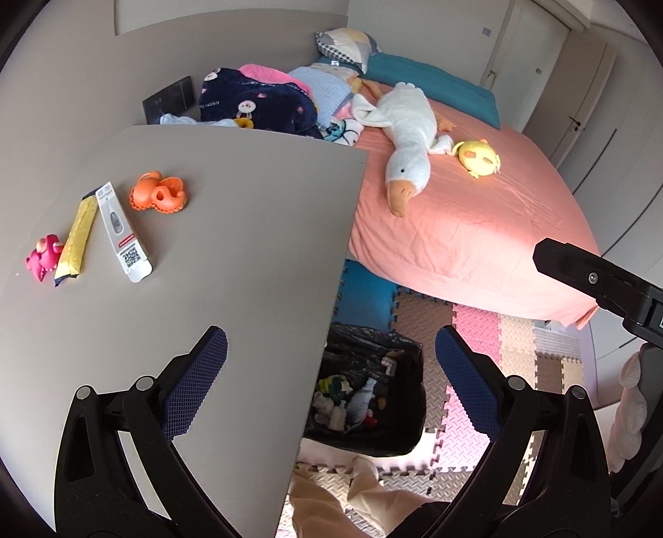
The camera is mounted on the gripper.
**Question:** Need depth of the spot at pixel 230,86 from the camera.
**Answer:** Roughly 47.2 cm.

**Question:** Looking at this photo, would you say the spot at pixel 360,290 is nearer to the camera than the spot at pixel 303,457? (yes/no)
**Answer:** no

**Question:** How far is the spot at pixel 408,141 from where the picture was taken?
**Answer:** 78.2 cm or so.

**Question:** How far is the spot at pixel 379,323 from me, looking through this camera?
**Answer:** The spot at pixel 379,323 sits about 101.8 cm away.

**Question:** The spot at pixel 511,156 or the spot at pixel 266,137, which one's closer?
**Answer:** The spot at pixel 266,137 is in front.

